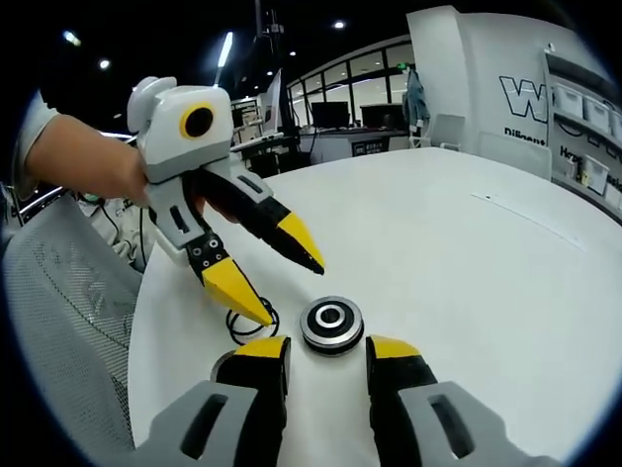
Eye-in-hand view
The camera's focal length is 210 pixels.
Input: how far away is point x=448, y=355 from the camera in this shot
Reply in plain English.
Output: The depth of point x=448, y=355 is 4.0 inches.
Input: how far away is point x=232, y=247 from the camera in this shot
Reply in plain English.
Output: The depth of point x=232, y=247 is 10.6 inches.
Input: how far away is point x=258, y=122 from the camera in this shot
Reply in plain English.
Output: The depth of point x=258, y=122 is 137.1 inches.
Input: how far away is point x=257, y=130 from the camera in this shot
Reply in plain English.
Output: The depth of point x=257, y=130 is 140.6 inches.
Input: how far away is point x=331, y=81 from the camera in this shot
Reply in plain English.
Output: The depth of point x=331, y=81 is 145.9 inches.
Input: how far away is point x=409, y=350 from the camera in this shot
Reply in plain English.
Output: The depth of point x=409, y=350 is 2.8 inches.
